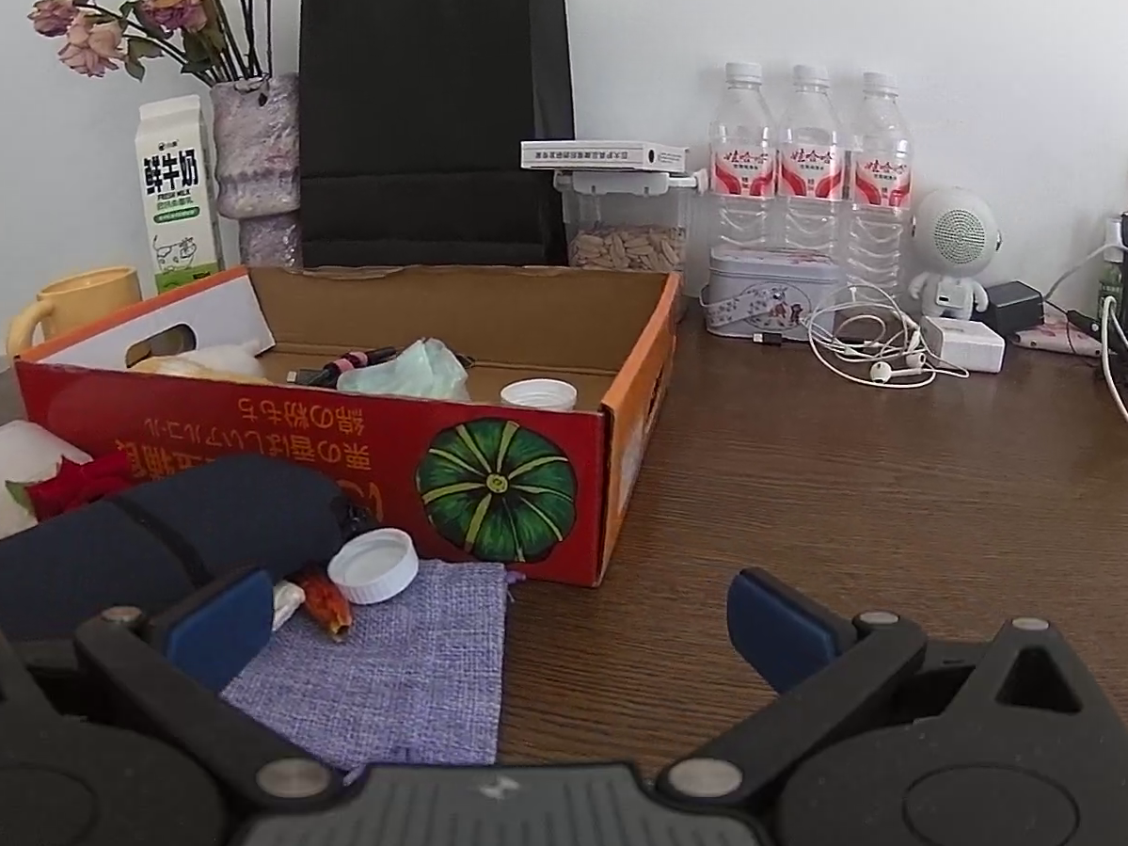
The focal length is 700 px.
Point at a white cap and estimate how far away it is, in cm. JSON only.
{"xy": [373, 566], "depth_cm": 22.3}
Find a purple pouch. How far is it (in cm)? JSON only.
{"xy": [399, 661], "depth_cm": 20.0}
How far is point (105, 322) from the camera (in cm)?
38.6
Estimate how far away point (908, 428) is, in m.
0.36
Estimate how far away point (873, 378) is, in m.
0.43
